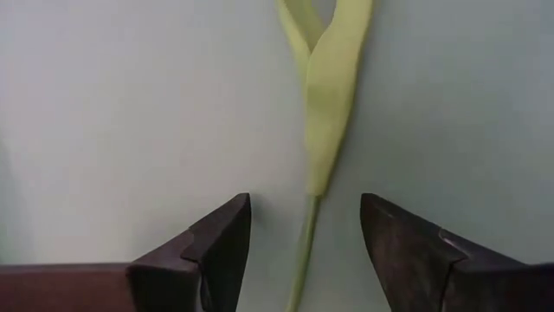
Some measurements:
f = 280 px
The offset in depth of the leaves @ (x=333, y=79) relative to the surface at (x=184, y=250) is 2 inches.
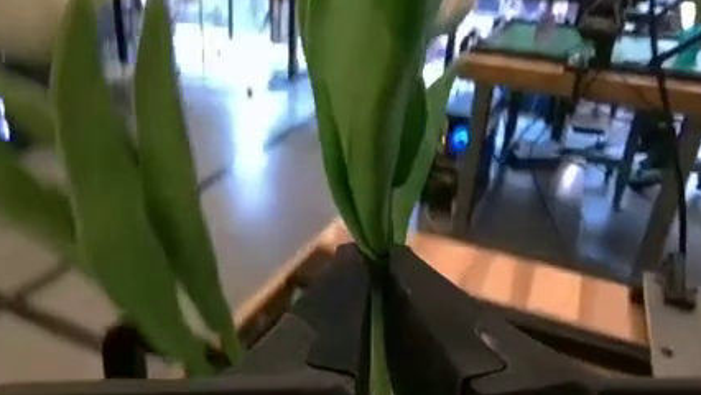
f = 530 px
The offset in depth of the surface at (x=227, y=32) relative to the surface at (x=599, y=237) is 78 inches.
